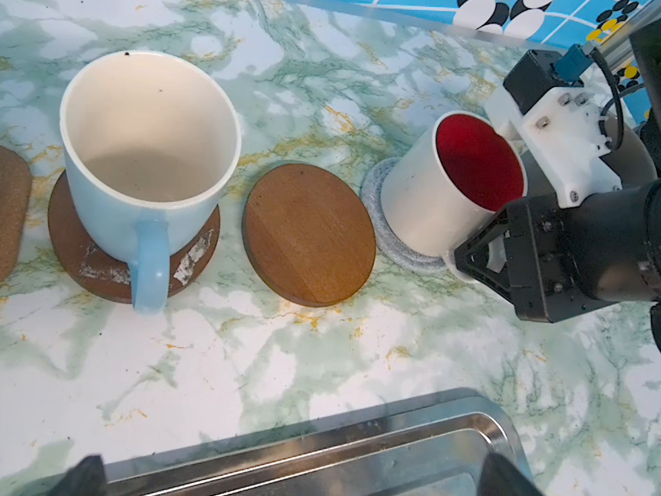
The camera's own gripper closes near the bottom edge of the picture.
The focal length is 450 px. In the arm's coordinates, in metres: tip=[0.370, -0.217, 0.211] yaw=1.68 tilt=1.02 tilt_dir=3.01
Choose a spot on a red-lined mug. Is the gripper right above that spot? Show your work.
Red-lined mug: pixel (429, 194)
Spot straight below the gripper: (156, 487)
Error right in the image ≈ 0.159 m
Error up in the image ≈ 0.172 m
Image right, in the arm's axes = (cos(yaw), sin(yaw)) = (cos(1.68), sin(1.68)) = (-0.109, 0.994)
Image up, in the arm's axes = (-sin(yaw), cos(yaw)) = (-0.994, -0.109)
Move = error right × image right + error up × image up = 0.159 × (-0.109, 0.994) + 0.172 × (-0.994, -0.109) = (-0.188, 0.139) m
Target = tip + move = (0.370, -0.217) + (-0.188, 0.139) = (0.182, -0.078) m
Distance to move = √((-0.188)² + 0.139²) = 0.234 m
Lined up (within 0.02 m)? 0.234 ≥ 0.02, so no
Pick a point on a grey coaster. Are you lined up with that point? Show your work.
Grey coaster: pixel (372, 201)
Spot straight below the gripper: (156, 487)
Error right in the image ≈ 0.152 m
Error up in the image ≈ 0.200 m
Image right, in the arm's axes = (cos(yaw), sin(yaw)) = (cos(1.68), sin(1.68)) = (-0.109, 0.994)
Image up, in the arm's axes = (-sin(yaw), cos(yaw)) = (-0.994, -0.109)
Move = error right × image right + error up × image up = 0.152 × (-0.109, 0.994) + 0.200 × (-0.994, -0.109) = (-0.215, 0.129) m
Target = tip + move = (0.370, -0.217) + (-0.215, 0.129) = (0.155, -0.088) m
Distance to move = √((-0.215)² + 0.129²) = 0.251 m
Lined up (within 0.02 m)? 0.251 ≥ 0.02, so no
